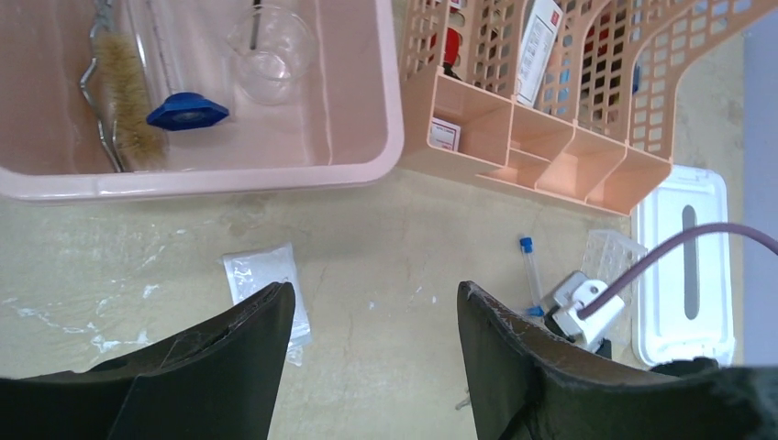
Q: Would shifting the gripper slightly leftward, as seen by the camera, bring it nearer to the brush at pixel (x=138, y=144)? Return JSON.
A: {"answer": "yes"}
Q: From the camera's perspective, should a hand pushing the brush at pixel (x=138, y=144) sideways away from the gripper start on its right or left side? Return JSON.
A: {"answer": "right"}
